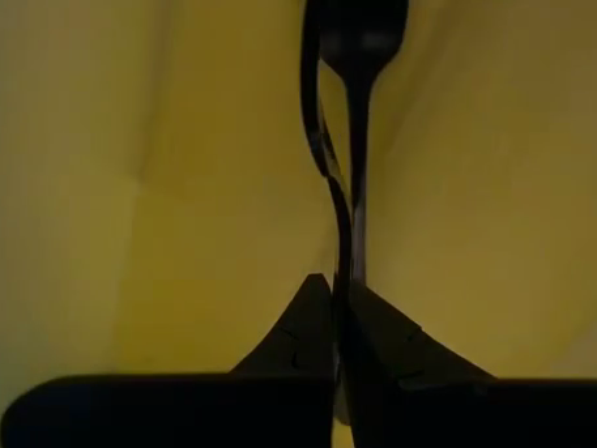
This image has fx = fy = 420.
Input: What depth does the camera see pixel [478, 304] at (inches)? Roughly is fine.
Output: About 6 in.
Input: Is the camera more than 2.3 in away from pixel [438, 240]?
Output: yes
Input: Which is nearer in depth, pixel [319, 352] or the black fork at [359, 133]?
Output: pixel [319, 352]
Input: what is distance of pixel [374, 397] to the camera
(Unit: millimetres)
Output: It's 69 mm away.
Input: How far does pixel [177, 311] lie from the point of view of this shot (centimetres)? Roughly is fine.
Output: It's roughly 17 cm from the lens.
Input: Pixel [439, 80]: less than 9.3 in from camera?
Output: yes
